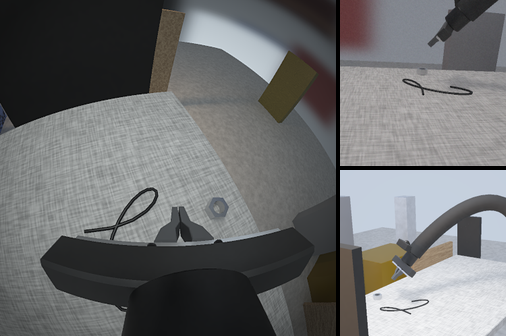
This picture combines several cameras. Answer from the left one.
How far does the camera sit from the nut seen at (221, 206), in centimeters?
23.7 cm.
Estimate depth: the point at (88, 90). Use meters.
0.438 m.
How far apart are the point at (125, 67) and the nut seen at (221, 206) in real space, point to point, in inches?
19.7 in.
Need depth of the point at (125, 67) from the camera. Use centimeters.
42.8 cm.
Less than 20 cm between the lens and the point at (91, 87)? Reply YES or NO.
NO.
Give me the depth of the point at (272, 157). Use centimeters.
163.8 cm.
